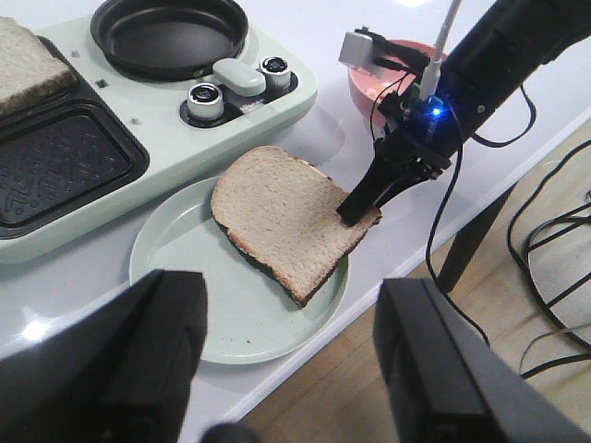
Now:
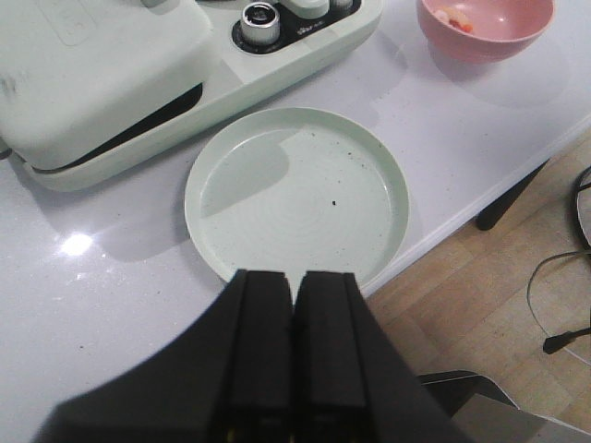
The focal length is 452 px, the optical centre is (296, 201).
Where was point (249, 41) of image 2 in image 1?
[195, 117]
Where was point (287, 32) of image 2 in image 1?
[231, 109]
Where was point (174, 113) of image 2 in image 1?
[121, 183]
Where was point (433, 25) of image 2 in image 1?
[365, 102]
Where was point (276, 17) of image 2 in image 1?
[219, 95]
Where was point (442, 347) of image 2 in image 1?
hidden
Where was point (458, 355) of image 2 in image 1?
hidden
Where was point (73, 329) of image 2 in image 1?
hidden
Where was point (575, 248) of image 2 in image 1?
[532, 307]
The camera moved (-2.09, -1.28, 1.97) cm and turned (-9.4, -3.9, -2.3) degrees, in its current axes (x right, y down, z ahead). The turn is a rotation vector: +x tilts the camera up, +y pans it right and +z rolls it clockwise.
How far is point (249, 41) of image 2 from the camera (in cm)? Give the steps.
Same point in image 1: (195, 117)
Lens distortion: small
Without the rotation = (195, 117) rotated by (9.4, 3.9, 2.3) degrees = (228, 35)
Shift in x = 228 - 249 = -21 px
Pixels from centre = 228 - 296 = -68 px
Depth = (focal length * move right - pixels from centre * move ahead) / shift = (452 * (-2.09) - (-68) * 1.97) / (-21) = (-944.68 - (-133.96)) / (-21) = -810.72 / (-21) = 38.6 cm
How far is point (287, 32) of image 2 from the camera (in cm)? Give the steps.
Same point in image 1: (231, 109)
Lens distortion: small
Without the rotation = (231, 109) rotated by (9.4, 3.9, 2.3) degrees = (265, 27)
Shift in x = 265 - 287 = -22 px
Pixels from centre = 265 - 296 = -31 px
Depth = (focal length * move right - pixels from centre * move ahead) / shift = (452 * (-2.09) - (-31) * 1.97) / (-22) = (-944.68 - (-61.07)) / (-22) = -883.61 / (-22) = 40.2 cm
